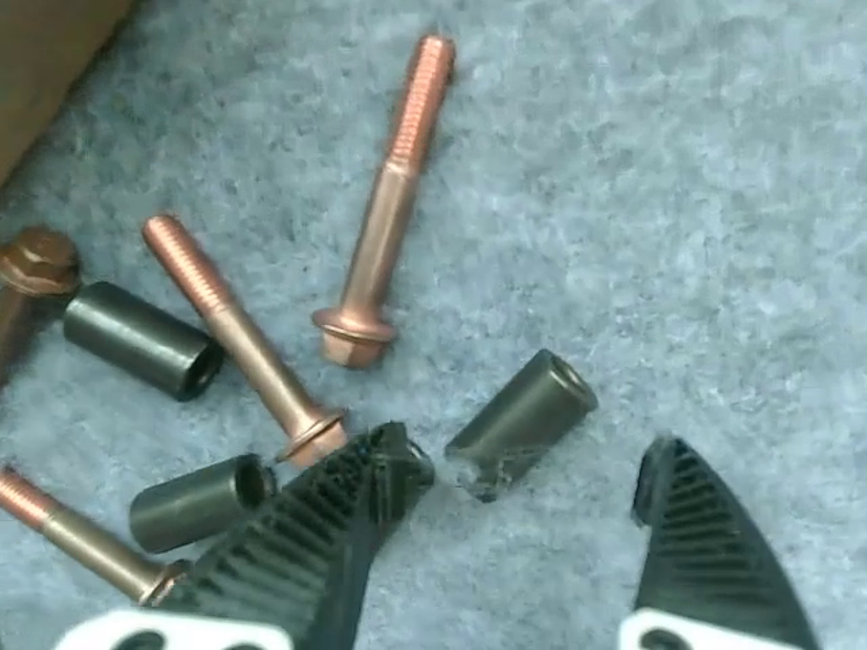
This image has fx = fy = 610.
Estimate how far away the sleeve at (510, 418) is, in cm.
13.8
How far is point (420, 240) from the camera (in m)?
0.148
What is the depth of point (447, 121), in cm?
14.1
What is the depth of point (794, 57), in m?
0.126
